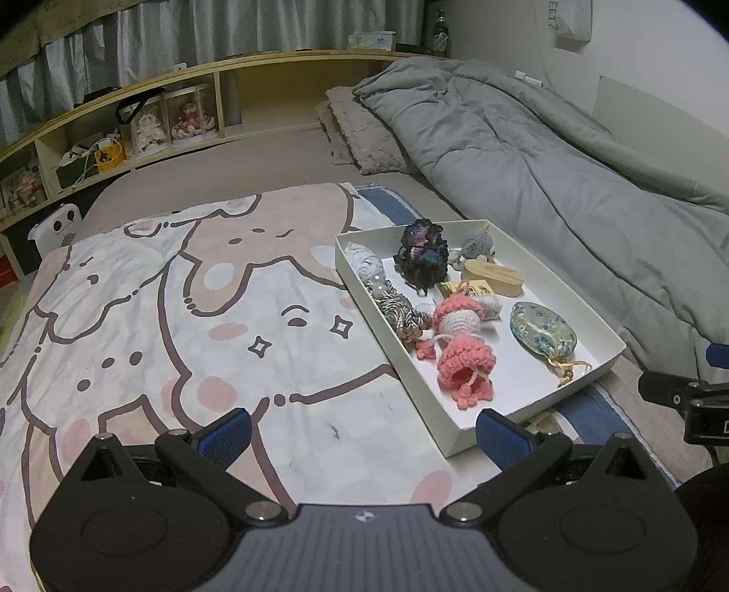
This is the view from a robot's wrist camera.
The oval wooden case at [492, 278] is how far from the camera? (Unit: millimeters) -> 439 millimeters
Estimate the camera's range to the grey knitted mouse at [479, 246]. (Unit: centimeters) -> 48.4 centimeters
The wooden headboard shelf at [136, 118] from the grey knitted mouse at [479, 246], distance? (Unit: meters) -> 1.171 meters
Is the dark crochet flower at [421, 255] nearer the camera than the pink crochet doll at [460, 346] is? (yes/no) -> No
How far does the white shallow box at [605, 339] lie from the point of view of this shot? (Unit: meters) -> 0.353 meters
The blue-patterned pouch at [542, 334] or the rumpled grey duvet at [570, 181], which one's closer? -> The blue-patterned pouch
